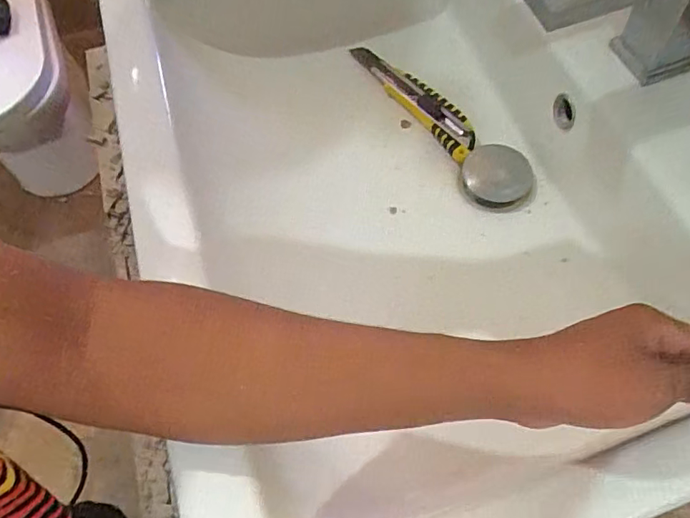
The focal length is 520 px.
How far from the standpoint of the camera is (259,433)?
10.75 inches

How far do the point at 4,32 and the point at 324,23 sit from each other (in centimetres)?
121.0

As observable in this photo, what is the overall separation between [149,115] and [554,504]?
387 millimetres

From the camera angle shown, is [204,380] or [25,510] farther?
[25,510]

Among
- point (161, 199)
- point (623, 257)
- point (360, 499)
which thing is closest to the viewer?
point (360, 499)

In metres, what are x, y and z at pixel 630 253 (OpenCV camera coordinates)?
(0.237, -0.005, 0.420)

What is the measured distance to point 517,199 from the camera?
475 millimetres

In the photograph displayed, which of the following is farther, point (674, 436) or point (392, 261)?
point (392, 261)

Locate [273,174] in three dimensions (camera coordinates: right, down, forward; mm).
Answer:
(-65, -77, 474)

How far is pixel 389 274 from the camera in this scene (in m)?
0.461

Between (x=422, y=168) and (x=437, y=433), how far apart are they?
25.8 cm

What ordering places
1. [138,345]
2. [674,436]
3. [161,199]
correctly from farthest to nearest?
1. [161,199]
2. [674,436]
3. [138,345]

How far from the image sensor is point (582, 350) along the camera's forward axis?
25.6 cm

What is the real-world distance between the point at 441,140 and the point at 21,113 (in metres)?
1.473

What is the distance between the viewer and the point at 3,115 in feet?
5.033

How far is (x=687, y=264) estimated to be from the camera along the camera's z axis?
1.340ft

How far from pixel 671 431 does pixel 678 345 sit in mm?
59

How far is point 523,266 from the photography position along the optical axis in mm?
448

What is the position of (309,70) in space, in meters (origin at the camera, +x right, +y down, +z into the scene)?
(-0.037, -0.195, 0.537)

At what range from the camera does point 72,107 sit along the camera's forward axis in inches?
60.59

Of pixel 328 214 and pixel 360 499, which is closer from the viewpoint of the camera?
pixel 360 499

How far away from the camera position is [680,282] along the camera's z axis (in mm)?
414

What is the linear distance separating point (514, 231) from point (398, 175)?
125 mm
